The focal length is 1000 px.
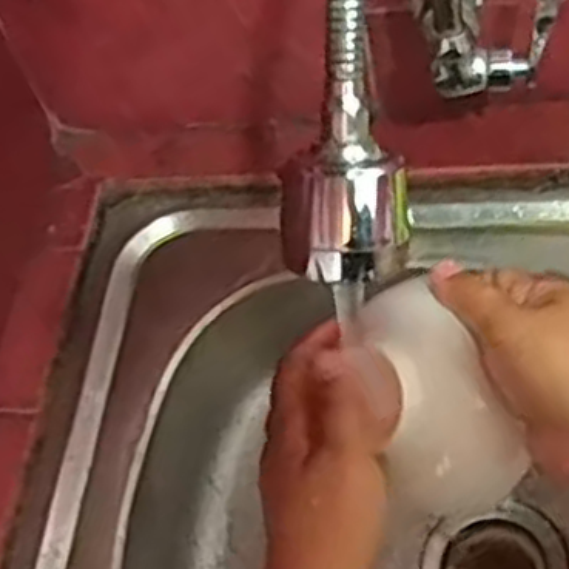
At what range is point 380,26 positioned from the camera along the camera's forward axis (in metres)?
0.692

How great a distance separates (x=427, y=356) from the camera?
0.429 meters

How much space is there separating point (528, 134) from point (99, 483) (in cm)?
38.3

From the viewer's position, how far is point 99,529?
644mm

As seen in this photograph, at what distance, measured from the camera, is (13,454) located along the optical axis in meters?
0.659

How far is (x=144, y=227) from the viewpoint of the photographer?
0.745 m

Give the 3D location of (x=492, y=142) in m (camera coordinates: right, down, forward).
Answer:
(0.155, -0.106, 0.728)

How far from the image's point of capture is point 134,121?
770mm

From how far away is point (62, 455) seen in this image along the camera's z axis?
666 millimetres

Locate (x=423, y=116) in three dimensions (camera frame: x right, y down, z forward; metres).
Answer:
(0.104, -0.126, 0.737)

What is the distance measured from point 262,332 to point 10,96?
0.777 feet

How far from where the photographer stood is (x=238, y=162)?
768 millimetres

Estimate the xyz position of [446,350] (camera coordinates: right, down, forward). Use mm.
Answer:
(71, 29, 433)

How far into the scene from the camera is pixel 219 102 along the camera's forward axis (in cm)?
75.1

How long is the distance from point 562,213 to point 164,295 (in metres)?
0.292
